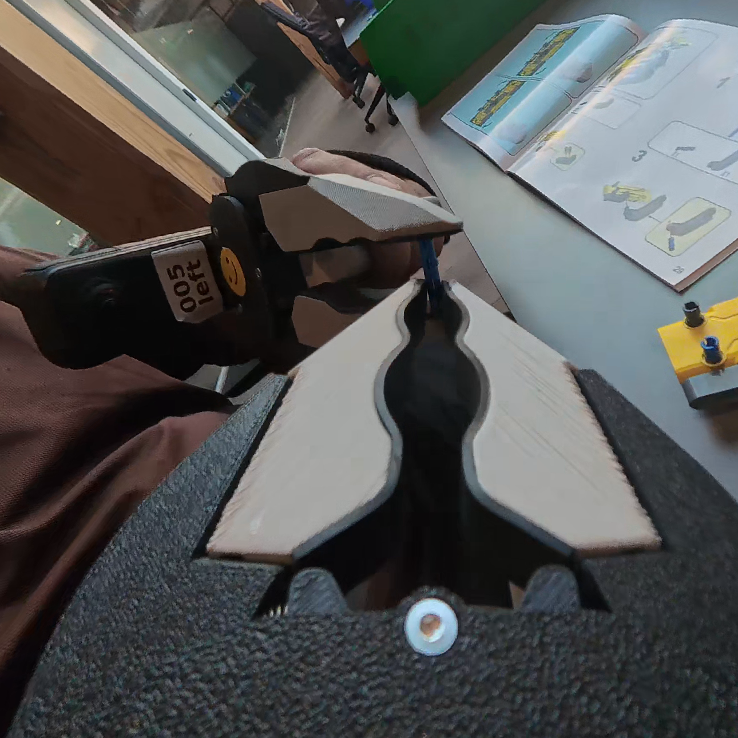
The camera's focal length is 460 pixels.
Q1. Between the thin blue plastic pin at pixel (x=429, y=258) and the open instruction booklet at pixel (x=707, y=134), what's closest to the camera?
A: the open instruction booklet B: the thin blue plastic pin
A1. B: the thin blue plastic pin

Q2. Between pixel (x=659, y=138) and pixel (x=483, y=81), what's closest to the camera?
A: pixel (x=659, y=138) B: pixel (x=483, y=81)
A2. A: pixel (x=659, y=138)

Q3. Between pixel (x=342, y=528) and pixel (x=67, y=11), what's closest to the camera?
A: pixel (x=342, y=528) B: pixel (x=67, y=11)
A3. A: pixel (x=342, y=528)

